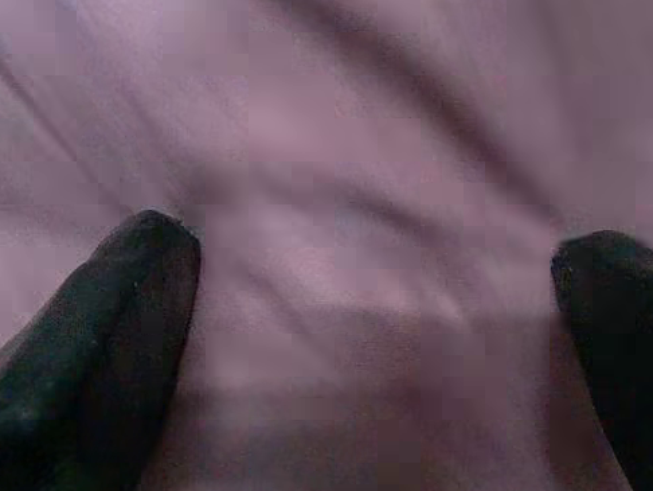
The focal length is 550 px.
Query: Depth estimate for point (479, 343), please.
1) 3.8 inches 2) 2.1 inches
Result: 1)
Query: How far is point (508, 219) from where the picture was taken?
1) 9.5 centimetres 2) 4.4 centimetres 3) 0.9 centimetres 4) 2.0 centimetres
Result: 1)
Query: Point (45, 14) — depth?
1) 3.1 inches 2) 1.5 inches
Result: 1)
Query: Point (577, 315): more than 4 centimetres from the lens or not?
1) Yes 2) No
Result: 1)
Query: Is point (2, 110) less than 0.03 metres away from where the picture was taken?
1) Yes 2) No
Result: 2)
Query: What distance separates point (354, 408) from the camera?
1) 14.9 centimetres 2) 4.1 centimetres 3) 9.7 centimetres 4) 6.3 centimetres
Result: 3)
